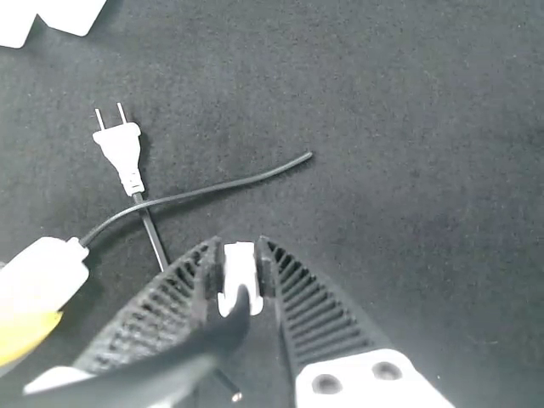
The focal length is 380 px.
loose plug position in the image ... (119, 148)
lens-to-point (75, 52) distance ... 23.7 cm
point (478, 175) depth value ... 20.1 cm
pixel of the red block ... red block not visible
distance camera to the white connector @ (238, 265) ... 12.5 cm
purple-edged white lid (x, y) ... no purple-edged white lid in this image
